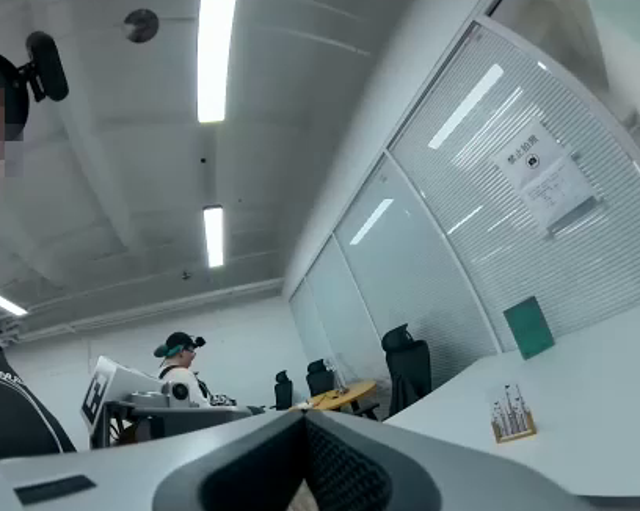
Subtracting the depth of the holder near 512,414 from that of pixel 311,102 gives 8 feet.
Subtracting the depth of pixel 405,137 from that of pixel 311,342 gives 7 feet.
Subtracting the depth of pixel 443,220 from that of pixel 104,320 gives 6 feet.
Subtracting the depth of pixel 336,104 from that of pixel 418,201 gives -2 feet.
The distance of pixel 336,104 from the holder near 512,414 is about 9 feet.
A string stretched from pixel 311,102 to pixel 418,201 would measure 6 feet.
